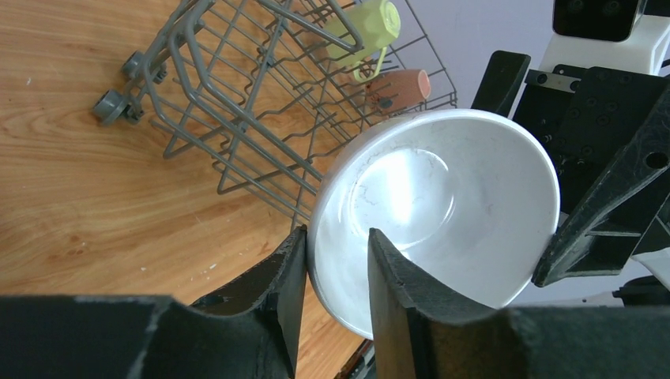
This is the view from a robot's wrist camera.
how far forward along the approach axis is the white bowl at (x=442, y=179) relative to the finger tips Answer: 0.034 meters
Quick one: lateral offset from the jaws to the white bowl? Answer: 0.053 meters right
